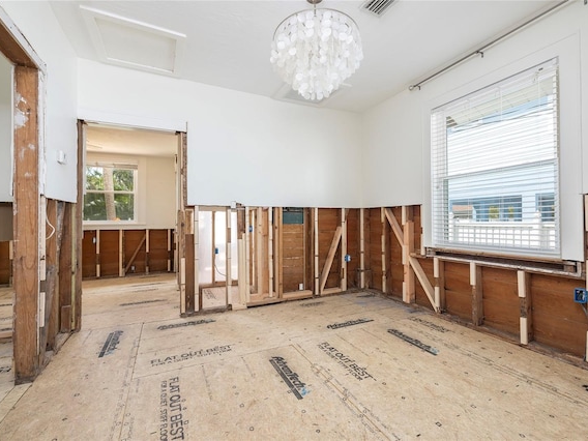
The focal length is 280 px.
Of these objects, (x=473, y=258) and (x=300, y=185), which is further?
(x=300, y=185)

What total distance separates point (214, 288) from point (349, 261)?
240 centimetres

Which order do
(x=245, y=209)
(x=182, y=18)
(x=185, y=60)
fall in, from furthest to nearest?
(x=245, y=209) > (x=185, y=60) > (x=182, y=18)

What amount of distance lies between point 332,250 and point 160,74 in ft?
11.3

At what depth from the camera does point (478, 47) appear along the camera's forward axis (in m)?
2.93

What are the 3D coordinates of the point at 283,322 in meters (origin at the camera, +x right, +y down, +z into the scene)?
(-0.12, 1.22, 3.35)

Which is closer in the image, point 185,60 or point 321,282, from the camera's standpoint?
point 185,60

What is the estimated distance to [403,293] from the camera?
397 cm

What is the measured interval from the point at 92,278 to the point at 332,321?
558 cm

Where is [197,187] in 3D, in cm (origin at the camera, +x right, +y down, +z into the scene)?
(-128, -43, 378)

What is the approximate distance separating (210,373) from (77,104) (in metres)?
3.24

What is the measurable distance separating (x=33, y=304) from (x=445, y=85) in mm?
4601

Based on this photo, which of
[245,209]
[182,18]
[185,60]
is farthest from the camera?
[245,209]

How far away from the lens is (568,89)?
7.49 ft

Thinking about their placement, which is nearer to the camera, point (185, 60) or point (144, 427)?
point (144, 427)

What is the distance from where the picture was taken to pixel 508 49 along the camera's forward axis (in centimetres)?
272

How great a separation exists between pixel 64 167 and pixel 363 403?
3.33m

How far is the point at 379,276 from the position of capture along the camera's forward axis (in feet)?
15.0

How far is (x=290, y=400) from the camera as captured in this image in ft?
6.14

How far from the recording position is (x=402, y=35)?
9.15 feet

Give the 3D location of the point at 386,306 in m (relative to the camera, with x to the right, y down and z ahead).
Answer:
(1.29, 1.20, 3.86)

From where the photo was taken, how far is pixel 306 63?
2.05 metres

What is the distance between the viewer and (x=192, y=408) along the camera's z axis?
182 cm
